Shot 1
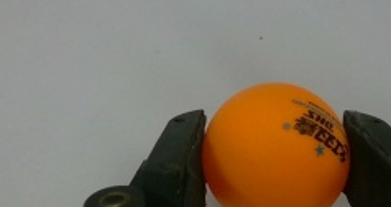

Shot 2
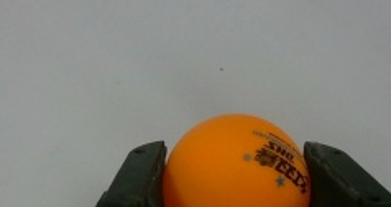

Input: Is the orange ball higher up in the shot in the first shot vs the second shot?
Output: yes
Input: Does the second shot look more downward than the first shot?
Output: no
